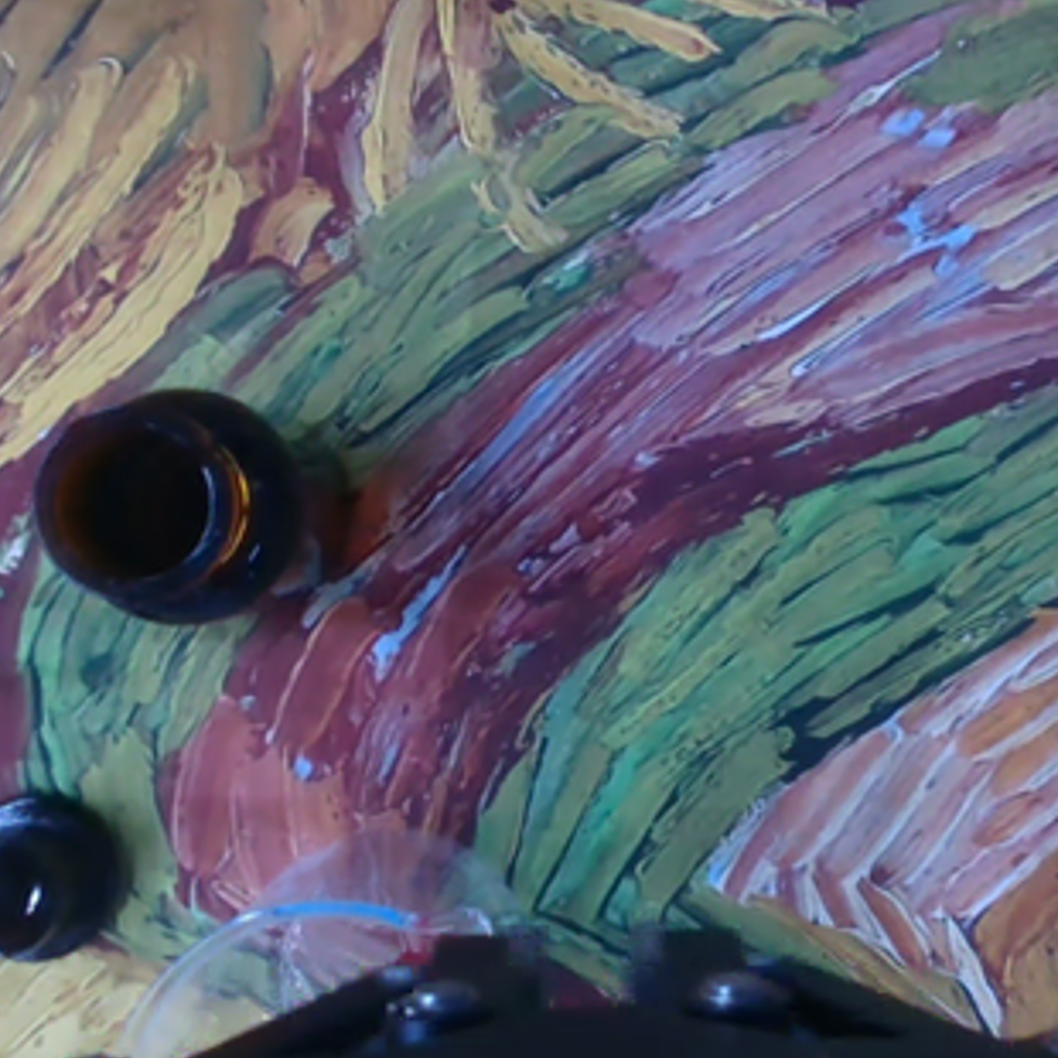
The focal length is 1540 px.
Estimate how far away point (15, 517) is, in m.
0.426
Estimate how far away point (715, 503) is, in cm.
42.7
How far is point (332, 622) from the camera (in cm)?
42.6
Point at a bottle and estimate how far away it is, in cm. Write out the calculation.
Position in the image: (182, 513)
Edges: (136, 611), (240, 403)
Span in the image = √((240 - 136)² + (611 - 403)²) = 233 px
Real span ≈ 5.3 cm
Depth = focal length · real span / span in the image = 1540 · 5.3 / 233 = 35.0 cm
